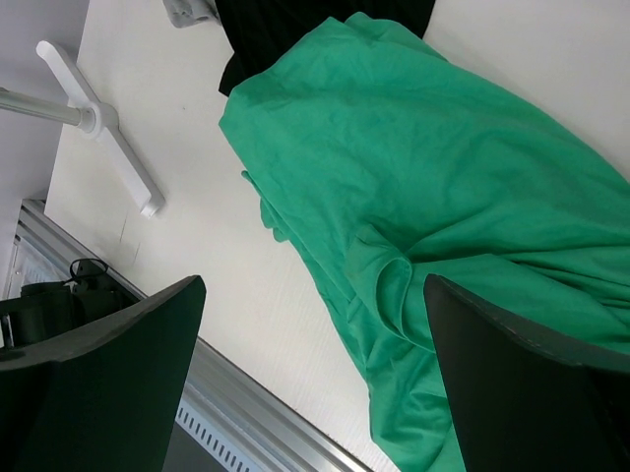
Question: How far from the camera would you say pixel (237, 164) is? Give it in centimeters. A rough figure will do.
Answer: It's about 47cm away.

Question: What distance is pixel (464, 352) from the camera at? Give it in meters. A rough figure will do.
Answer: It's roughly 0.11m from the lens.

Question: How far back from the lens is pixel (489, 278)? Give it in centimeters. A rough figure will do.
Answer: Its depth is about 31cm.

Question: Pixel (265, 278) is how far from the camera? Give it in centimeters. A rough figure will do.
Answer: Roughly 45cm from the viewpoint.

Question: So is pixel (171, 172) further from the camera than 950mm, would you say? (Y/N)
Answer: N

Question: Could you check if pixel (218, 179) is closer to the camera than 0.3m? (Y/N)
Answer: N

